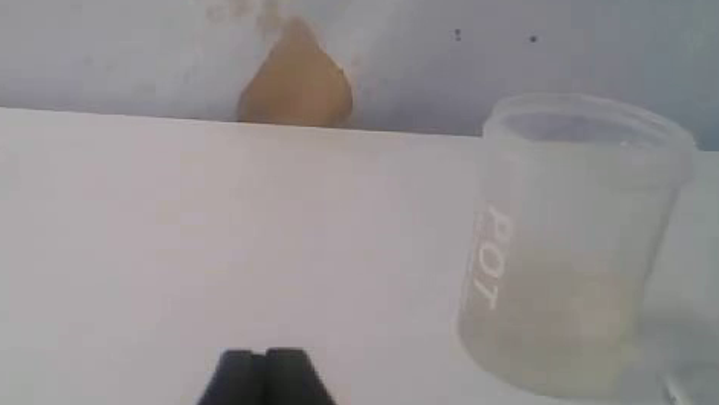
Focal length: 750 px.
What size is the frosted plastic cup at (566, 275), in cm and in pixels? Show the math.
Actual size ≈ 15.3 cm
Endpoints: (547, 392), (596, 98)
Size in pixels = √((596 - 547)² + (392 - 98)²) = 298 px
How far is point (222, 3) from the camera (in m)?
0.642
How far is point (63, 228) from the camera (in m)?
0.505
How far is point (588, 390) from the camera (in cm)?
39.3
